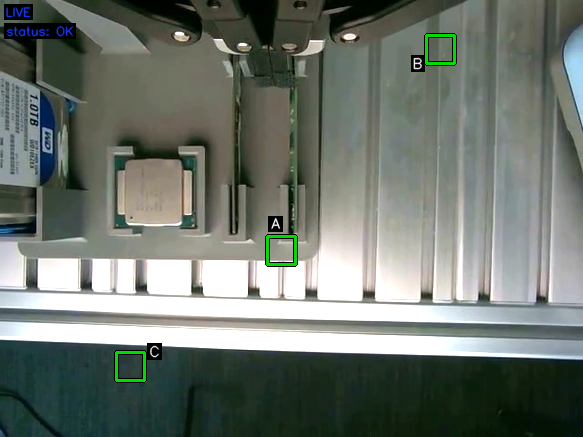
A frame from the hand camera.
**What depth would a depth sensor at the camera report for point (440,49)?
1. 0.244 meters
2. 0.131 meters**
1

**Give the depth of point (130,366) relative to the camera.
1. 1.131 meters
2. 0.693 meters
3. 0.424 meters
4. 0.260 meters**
1

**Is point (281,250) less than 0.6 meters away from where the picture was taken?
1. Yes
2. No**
1

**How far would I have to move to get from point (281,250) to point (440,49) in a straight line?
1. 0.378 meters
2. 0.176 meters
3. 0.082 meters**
2

